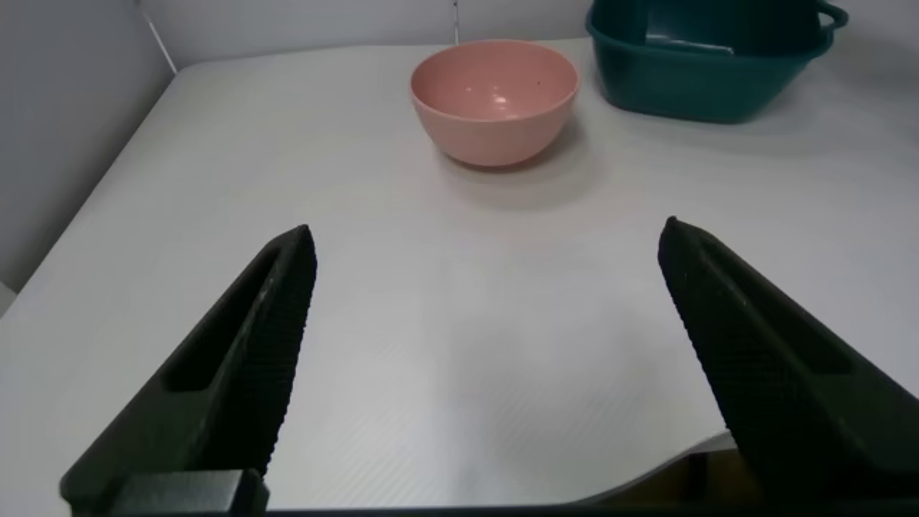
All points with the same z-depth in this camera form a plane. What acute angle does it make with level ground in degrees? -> 43
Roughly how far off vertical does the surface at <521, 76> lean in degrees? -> 20
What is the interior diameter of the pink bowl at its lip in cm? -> 14.0
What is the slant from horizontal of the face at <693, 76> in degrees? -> 73
